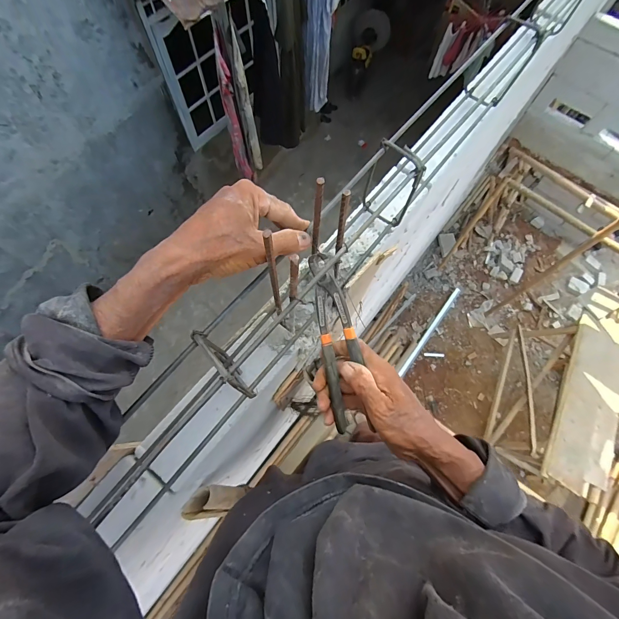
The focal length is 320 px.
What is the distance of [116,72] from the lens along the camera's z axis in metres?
2.004

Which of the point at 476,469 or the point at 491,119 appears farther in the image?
the point at 491,119

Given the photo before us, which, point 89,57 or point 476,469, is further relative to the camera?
point 89,57

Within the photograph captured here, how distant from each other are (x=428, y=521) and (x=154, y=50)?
9.366ft

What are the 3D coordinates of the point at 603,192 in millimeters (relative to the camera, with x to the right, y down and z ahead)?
(1870, -743, 2015)

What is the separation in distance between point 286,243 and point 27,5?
2.265m

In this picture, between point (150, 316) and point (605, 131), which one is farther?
point (605, 131)

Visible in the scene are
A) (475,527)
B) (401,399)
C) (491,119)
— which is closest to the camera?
(475,527)

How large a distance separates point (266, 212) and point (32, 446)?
0.838 feet

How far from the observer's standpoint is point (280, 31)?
207.8 centimetres

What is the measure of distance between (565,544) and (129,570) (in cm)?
65.9

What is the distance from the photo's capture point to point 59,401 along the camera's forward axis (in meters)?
0.215

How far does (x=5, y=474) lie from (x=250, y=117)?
95.67 inches

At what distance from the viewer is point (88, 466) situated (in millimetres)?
247

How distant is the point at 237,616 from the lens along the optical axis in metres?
0.197

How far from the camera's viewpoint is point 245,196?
0.958 feet

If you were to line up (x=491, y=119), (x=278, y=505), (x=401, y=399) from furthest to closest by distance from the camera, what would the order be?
1. (x=491, y=119)
2. (x=401, y=399)
3. (x=278, y=505)

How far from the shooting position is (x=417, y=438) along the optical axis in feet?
1.088

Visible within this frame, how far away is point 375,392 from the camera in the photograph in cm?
34.7

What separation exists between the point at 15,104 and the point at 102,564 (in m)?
2.428

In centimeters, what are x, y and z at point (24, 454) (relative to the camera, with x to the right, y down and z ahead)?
(-18.2, 9.3, 20.2)

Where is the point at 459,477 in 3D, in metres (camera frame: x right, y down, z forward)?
(0.160, 0.179, 0.336)

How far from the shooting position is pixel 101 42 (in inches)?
73.05
